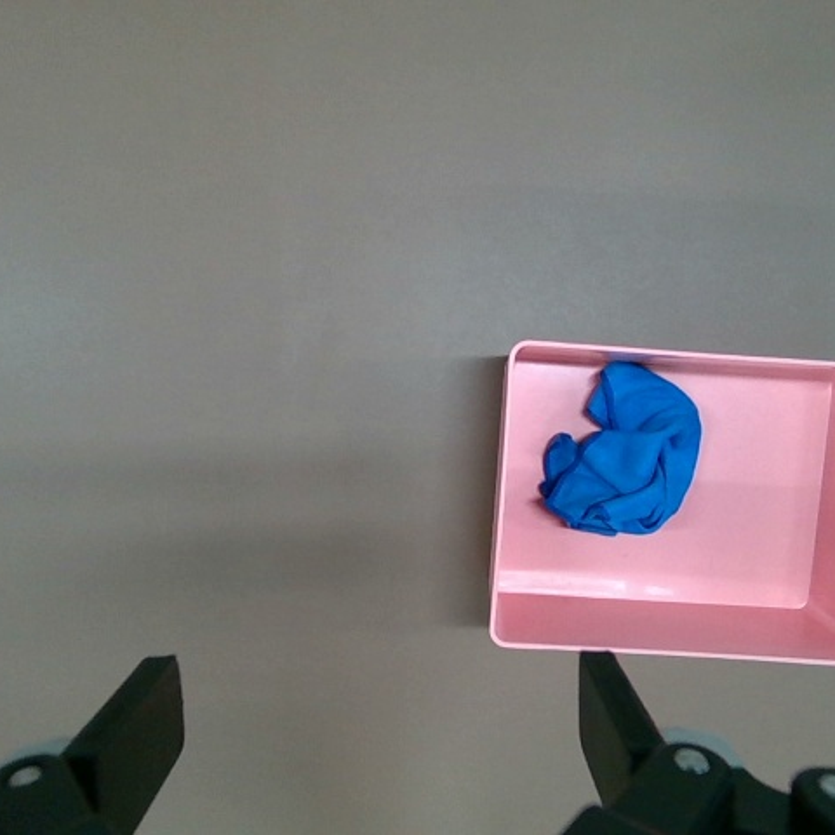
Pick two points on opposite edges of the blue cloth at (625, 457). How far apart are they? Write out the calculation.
Actual span: about 15.2 cm
Opposite edges: (574, 527), (677, 389)
Span in pixels = sqrt((677 - 574)^2 + (527 - 389)^2) = 172 px
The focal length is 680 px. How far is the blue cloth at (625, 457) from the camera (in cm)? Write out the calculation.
Depth = focal length * actual span / span in pixels = 680 * 15.2 / 172 = 60.1 cm
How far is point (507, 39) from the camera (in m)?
0.588
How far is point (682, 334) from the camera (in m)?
0.612
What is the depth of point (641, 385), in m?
0.593
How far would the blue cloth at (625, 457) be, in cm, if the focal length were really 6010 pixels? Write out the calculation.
Depth = focal length * actual span / span in pixels = 6010 * 15.2 / 172 = 531.1 cm
